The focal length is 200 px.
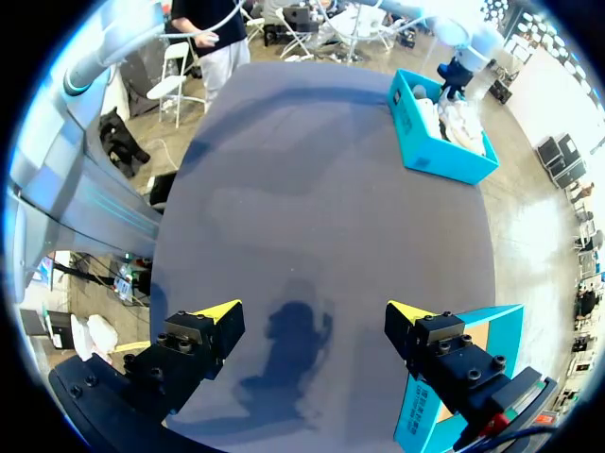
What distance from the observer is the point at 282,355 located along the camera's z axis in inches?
13.78

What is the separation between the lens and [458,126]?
457 mm

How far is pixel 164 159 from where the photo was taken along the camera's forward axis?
131.1 centimetres

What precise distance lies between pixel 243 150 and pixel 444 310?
673mm

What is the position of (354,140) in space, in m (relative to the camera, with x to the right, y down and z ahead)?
(0.111, -0.262, 0.516)

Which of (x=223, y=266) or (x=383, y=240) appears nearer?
(x=223, y=266)

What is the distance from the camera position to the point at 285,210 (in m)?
0.44

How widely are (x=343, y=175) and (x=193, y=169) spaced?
41.0 cm

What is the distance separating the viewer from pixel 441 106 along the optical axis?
1.615 feet

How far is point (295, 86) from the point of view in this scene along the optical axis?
58.5 centimetres

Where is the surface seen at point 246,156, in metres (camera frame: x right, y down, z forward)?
(-0.184, -0.201, 0.477)

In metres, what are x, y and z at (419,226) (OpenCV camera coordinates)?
(0.259, -0.015, 0.453)

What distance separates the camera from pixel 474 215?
481 mm

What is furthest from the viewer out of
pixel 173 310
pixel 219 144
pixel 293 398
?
pixel 219 144

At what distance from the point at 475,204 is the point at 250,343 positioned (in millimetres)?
750

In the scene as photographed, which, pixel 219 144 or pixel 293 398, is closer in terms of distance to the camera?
pixel 293 398

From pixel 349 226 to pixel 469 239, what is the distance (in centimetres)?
37.6

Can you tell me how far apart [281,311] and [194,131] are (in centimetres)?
182.4

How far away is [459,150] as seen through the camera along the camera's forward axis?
1.252 feet

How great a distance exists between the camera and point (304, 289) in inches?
15.52

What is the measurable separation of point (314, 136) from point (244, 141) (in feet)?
0.65

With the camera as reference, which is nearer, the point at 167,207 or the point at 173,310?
the point at 173,310

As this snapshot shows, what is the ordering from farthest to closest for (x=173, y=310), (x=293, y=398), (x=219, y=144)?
(x=219, y=144), (x=173, y=310), (x=293, y=398)
